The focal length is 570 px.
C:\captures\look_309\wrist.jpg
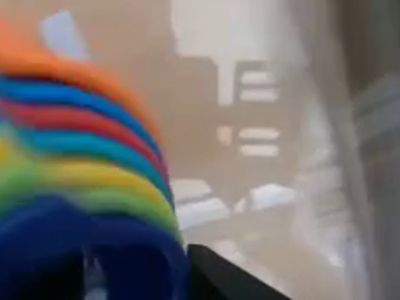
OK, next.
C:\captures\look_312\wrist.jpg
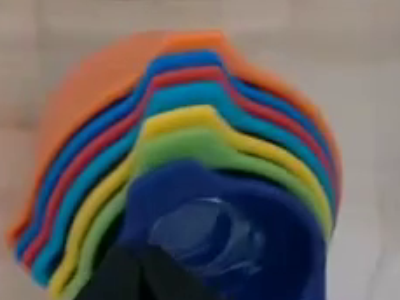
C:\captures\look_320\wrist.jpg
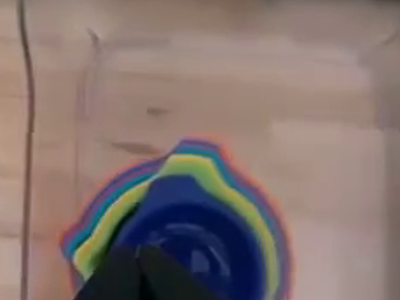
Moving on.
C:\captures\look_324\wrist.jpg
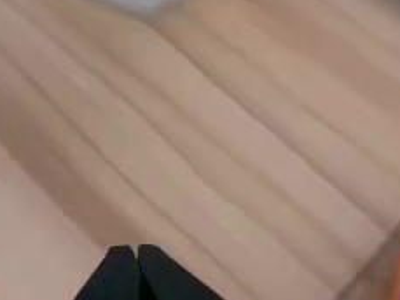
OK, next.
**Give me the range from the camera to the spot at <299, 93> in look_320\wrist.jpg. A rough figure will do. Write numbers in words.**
Eleven inches

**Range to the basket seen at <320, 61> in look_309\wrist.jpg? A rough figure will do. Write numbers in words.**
Six inches

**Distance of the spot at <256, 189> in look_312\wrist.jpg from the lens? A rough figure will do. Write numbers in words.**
Five inches

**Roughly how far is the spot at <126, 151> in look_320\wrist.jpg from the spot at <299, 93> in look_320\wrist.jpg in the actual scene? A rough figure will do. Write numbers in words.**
Three inches

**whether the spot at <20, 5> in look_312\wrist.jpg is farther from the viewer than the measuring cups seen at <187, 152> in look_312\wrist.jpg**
Yes

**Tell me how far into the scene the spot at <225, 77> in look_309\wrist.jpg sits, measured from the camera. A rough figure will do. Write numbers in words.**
Six inches

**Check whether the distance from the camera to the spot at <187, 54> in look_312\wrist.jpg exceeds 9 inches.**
No

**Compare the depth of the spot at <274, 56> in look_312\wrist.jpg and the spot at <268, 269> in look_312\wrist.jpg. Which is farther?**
The spot at <274, 56> in look_312\wrist.jpg

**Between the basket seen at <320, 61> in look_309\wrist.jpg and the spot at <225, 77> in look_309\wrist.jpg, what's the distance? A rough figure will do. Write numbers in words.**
One inch

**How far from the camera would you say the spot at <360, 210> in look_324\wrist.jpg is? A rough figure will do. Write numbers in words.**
Sixteen inches

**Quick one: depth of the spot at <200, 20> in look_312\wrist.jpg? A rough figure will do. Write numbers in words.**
Nine inches

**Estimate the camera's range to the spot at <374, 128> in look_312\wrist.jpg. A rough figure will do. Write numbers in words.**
Nine inches

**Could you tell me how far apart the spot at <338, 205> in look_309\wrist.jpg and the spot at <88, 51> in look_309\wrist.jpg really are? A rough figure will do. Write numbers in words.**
Three inches

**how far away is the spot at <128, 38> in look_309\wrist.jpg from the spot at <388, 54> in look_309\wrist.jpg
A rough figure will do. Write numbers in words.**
Three inches

